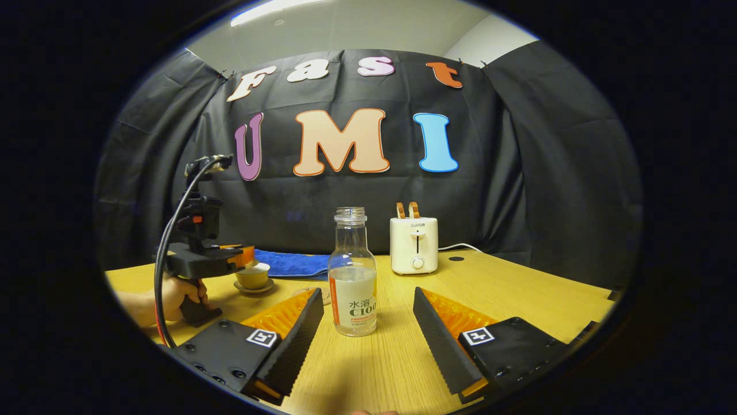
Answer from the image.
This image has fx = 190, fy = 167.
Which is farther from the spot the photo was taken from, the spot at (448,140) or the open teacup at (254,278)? Of the spot at (448,140) and the open teacup at (254,278), the more distant from the viewpoint is the spot at (448,140).
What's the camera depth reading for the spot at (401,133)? The z-distance from the camera to the spot at (401,133) is 66.6 cm.
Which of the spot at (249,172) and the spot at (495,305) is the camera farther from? In this photo, of the spot at (249,172) and the spot at (495,305), the more distant one is the spot at (249,172).
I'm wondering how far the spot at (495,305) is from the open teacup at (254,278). As the crow flies, the open teacup at (254,278) to the spot at (495,305) is 47.4 cm.
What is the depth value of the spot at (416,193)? From the viewpoint of this photo, the spot at (416,193) is 67.8 cm away.
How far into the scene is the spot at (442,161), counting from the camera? From the lens, the spot at (442,161) is about 67.1 cm away.
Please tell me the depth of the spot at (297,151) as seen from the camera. Relative to the camera, the spot at (297,151) sits at a depth of 65.9 cm.
